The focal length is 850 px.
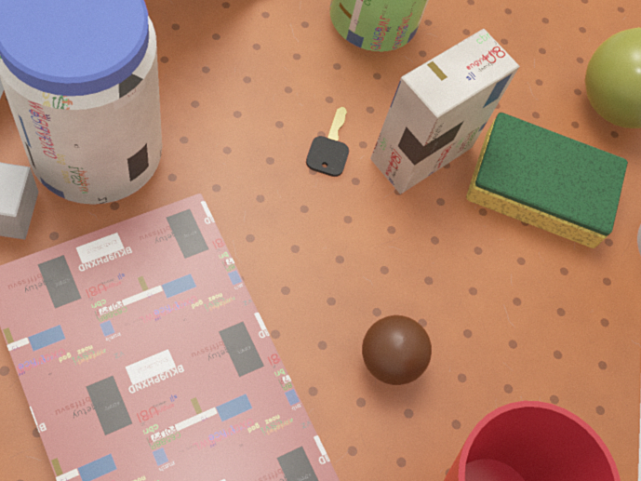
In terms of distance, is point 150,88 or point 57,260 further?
point 57,260

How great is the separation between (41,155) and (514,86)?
0.33 m

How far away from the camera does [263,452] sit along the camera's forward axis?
1.489 ft

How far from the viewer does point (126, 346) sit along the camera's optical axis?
0.47m

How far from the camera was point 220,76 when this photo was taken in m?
0.57

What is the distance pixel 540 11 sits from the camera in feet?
2.08

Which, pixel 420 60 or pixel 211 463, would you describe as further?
pixel 420 60

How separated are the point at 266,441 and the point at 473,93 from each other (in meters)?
0.22

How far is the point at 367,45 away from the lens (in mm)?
584

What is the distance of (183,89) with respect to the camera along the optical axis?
56.2cm

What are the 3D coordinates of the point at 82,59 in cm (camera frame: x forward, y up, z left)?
(40.9, 8.8, 11.5)

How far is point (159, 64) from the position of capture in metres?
0.57

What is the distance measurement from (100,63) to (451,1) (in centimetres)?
30.9

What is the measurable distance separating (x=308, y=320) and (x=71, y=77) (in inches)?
7.75

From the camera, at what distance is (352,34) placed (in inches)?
22.90

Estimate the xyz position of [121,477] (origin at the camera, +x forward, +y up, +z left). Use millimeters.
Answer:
(438, -123, 103)
